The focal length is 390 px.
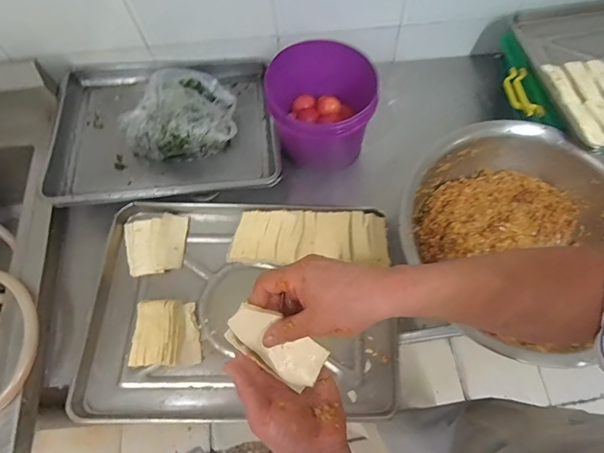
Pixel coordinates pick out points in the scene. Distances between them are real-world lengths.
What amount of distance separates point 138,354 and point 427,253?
21.95 inches

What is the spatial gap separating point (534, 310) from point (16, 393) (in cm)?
81.2

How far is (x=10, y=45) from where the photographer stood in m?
0.92

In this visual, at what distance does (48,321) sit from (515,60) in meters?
1.13

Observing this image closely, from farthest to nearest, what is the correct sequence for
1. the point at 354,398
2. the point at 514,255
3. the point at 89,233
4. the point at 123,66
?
the point at 123,66 > the point at 89,233 > the point at 354,398 > the point at 514,255

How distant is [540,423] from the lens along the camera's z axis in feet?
1.78

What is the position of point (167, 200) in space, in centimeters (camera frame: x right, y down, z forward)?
(-28.0, -5.5, 85.6)

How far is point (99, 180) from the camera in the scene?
0.89 m

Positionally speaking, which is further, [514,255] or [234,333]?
[234,333]

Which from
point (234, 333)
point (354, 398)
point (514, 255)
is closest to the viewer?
point (514, 255)

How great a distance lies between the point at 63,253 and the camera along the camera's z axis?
33.47 inches

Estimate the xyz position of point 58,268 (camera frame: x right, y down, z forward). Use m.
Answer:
(-0.484, 0.084, 0.834)

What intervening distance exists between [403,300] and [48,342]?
2.330 ft

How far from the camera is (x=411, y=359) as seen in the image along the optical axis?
1416 millimetres

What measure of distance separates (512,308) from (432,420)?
536mm

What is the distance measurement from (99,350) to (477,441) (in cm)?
67.4

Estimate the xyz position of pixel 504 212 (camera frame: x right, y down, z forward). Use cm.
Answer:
(40.7, -2.8, 74.5)

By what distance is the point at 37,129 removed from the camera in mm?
1026

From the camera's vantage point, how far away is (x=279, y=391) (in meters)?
0.42

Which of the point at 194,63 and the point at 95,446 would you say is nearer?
the point at 194,63

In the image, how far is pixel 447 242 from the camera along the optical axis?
71.8cm

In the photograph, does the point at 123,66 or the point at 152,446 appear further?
the point at 152,446

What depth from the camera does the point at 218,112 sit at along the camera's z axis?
0.90 meters
